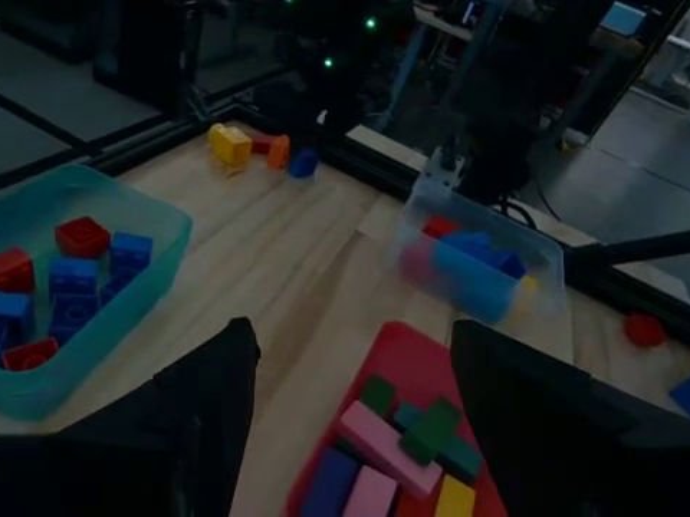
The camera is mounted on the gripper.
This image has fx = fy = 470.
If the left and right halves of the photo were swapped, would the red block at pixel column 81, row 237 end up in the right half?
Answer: yes
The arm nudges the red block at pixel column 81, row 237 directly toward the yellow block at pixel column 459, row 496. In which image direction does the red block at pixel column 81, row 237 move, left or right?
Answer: right
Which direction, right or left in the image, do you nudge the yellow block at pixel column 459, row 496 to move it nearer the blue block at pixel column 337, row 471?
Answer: left
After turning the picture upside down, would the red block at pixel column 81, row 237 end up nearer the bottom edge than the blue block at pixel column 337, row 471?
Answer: yes
